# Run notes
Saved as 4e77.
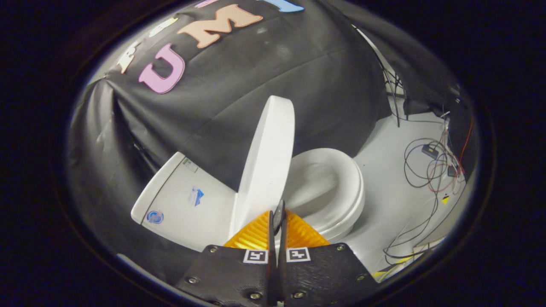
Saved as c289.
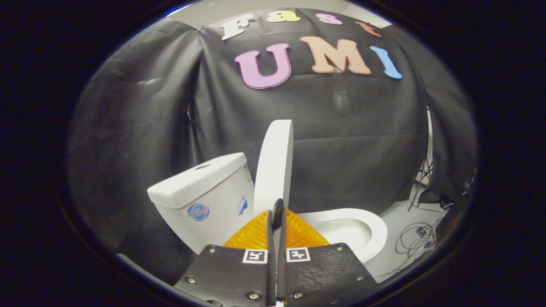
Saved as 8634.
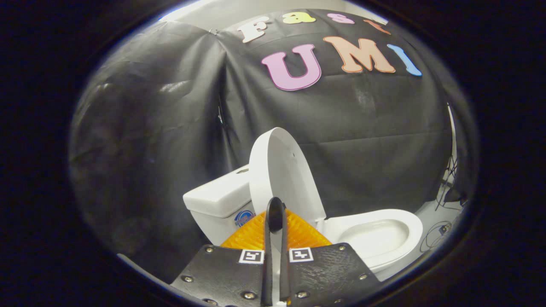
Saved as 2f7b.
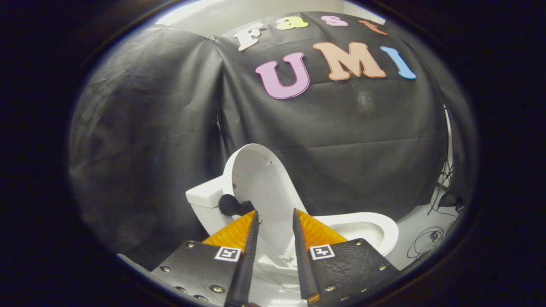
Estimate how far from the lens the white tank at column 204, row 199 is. I'd estimate 255 millimetres.
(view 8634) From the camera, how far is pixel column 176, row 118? About 436 millimetres from the camera.
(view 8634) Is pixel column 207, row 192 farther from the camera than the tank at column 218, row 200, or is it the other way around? Looks like pixel column 207, row 192.
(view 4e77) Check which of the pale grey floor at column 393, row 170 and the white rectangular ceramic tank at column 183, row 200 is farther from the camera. The pale grey floor is further away.
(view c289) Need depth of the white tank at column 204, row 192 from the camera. Around 240 millimetres.
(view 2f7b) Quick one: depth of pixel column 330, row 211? Looks like 776 millimetres.
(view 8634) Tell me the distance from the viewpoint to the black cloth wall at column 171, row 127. I'd estimate 418 millimetres.
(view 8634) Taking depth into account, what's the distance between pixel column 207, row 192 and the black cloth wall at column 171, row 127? It's about 426 millimetres.
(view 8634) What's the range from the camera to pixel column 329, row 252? 60 millimetres.
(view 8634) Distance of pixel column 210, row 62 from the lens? Approximately 541 millimetres.
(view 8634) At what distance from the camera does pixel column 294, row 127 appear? I'd estimate 692 millimetres.
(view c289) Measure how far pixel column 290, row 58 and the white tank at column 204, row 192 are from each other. That's roughly 781 millimetres.
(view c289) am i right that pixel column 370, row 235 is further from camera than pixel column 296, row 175 no
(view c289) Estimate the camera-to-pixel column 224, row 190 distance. 310 millimetres.
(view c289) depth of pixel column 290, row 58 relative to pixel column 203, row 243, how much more The gap is 344 millimetres.
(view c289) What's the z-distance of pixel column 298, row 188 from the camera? Looks like 765 millimetres.
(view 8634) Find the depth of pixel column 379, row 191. It's 593 millimetres away.
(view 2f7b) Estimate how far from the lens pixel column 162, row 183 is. About 452 millimetres.
